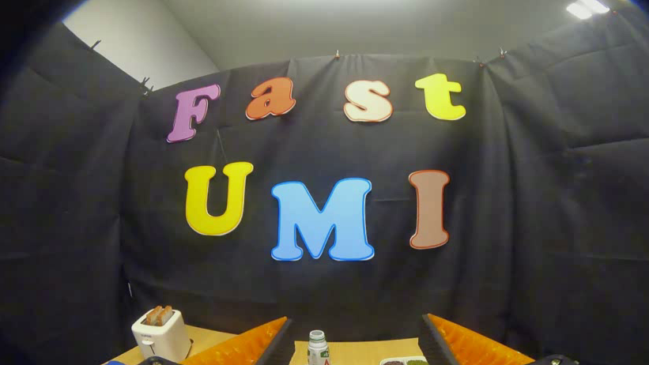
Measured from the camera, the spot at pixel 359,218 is 828 mm away.
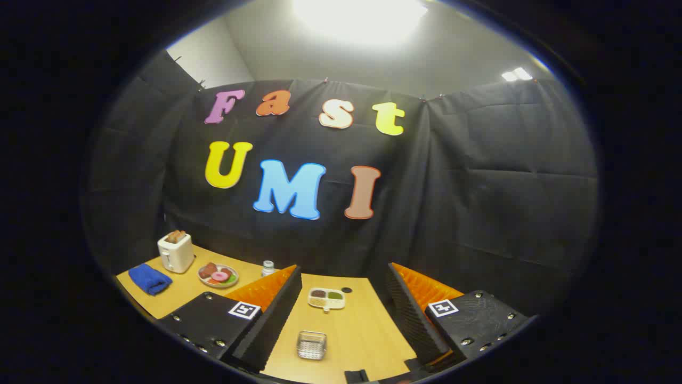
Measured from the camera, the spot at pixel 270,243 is 800 mm away.
